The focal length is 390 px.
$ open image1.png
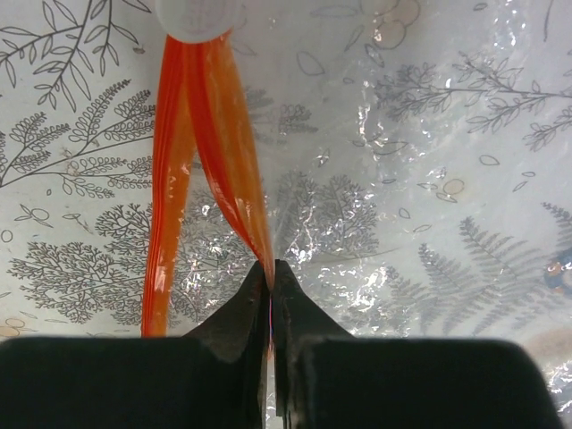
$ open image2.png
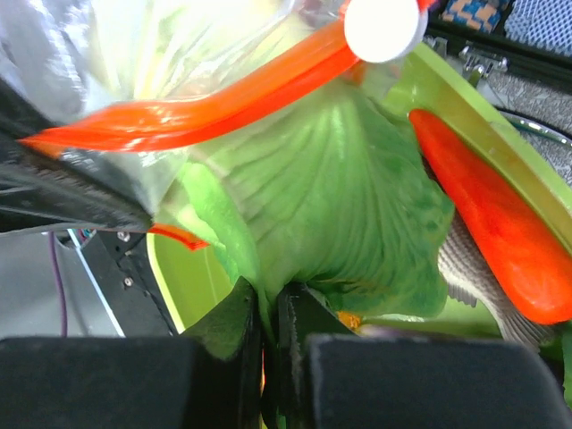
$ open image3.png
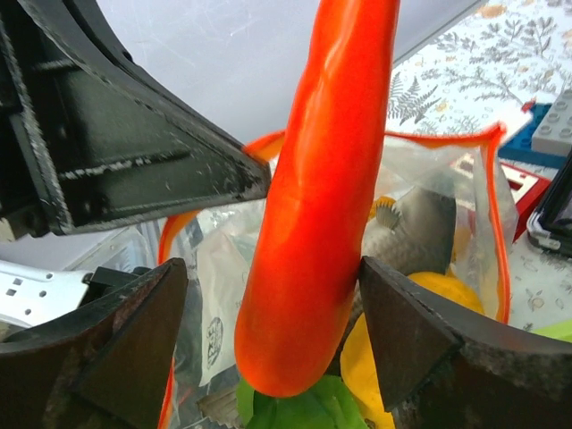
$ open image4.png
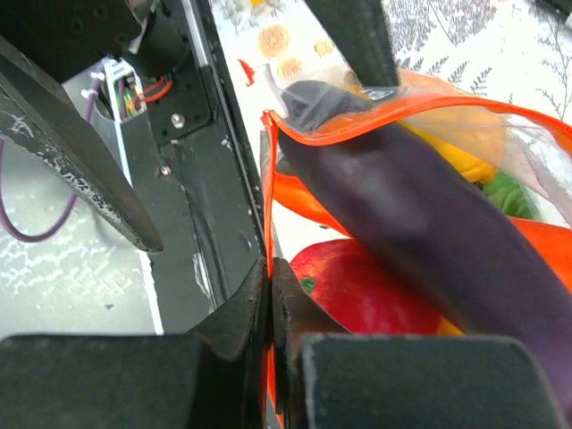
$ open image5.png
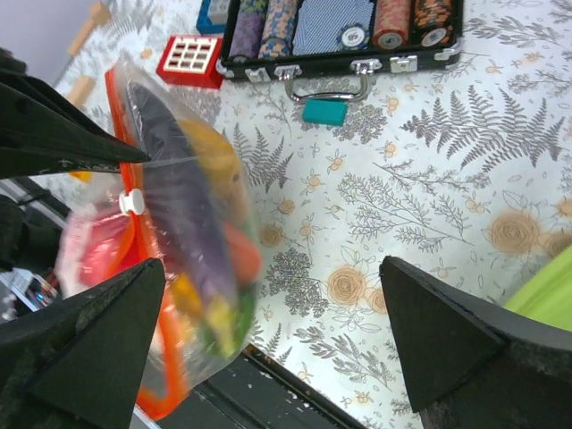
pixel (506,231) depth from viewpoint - 38.6 cm
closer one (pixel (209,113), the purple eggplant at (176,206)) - The purple eggplant at (176,206)
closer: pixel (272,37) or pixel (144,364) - Pixel (144,364)
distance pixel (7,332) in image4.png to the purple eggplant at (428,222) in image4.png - 49.3 cm
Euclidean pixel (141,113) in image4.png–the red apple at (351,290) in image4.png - 37.0 cm
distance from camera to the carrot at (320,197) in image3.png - 11.9 cm
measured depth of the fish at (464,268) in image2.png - 28.3 cm
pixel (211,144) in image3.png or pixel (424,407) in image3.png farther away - Pixel (211,144) in image3.png
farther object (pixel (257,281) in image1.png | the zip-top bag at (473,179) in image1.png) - The zip-top bag at (473,179) in image1.png
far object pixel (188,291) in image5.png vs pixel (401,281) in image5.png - Pixel (188,291) in image5.png
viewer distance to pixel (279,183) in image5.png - 47.7 cm
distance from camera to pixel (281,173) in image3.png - 12.4 cm
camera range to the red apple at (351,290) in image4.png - 14.8 cm
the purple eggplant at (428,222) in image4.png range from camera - 12.6 cm
